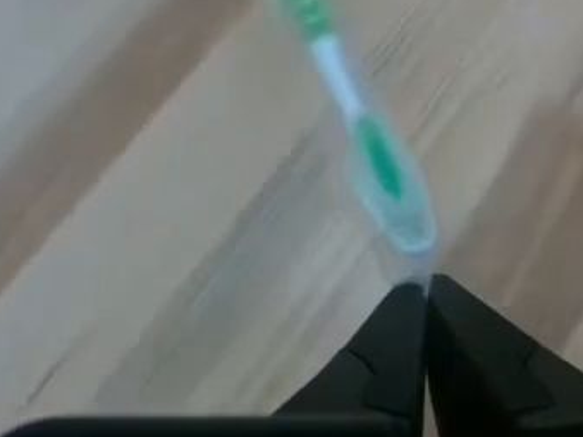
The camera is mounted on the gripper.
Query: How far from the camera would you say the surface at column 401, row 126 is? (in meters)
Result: 0.147 meters
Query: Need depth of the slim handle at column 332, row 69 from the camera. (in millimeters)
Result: 158 millimeters
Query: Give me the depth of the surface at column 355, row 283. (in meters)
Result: 0.140 meters
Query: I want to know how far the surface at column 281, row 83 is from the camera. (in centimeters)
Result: 16.2 centimeters
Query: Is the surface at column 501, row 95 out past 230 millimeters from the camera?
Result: nope
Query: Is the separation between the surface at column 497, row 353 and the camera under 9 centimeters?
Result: yep
